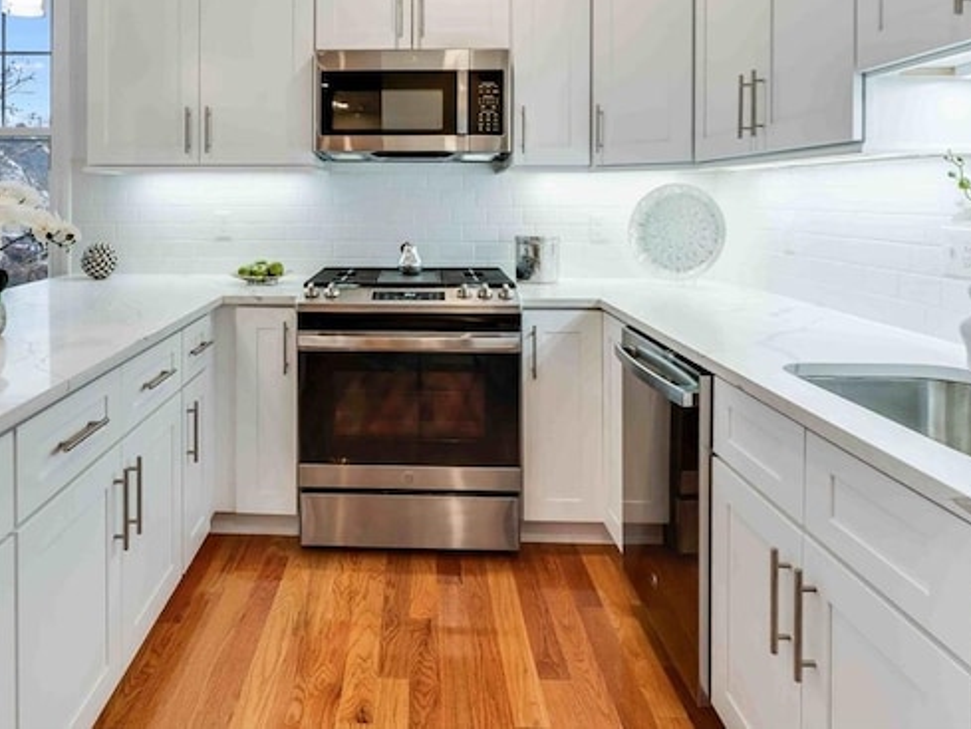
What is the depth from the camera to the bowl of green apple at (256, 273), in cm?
333.8
